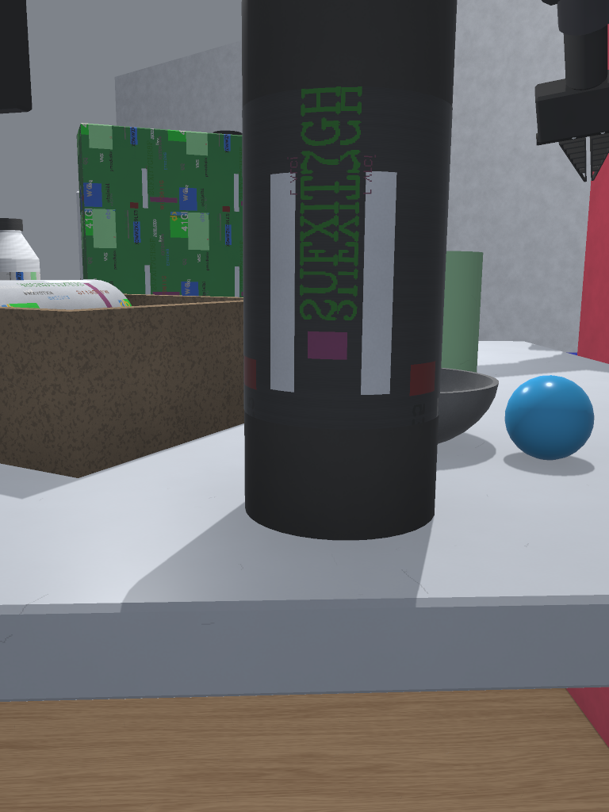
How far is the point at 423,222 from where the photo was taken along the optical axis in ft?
0.792

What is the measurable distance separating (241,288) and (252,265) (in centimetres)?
40.8

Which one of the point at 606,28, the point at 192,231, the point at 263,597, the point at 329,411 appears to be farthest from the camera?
the point at 606,28

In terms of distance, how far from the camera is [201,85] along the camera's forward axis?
495.3cm

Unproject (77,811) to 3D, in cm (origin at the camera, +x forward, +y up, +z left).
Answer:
(138.0, -78.1, 43.7)

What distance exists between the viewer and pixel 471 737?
5.282 ft

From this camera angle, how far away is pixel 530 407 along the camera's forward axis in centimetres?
34.7

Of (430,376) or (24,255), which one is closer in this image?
(430,376)

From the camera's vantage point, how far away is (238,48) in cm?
468.3

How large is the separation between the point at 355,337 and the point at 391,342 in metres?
0.013

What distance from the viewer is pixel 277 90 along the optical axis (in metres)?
0.233

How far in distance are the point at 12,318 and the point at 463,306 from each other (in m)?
0.289

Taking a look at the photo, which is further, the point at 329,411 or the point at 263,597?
the point at 329,411

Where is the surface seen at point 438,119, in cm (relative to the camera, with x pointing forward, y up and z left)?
(24.0, 9.6, -4.5)

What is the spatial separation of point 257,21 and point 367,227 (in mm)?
78

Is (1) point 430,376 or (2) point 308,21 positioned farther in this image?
(1) point 430,376

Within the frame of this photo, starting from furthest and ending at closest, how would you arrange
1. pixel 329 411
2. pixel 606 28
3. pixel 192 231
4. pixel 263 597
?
pixel 606 28 > pixel 192 231 > pixel 329 411 > pixel 263 597

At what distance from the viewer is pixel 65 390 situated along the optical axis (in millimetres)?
320

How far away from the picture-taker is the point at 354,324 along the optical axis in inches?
9.38

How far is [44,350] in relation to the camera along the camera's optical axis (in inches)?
12.68

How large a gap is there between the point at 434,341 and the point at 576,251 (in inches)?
137.45

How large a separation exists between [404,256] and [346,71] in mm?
60

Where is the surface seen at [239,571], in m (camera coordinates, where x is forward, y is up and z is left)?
(0.226, -0.052, 0.020)
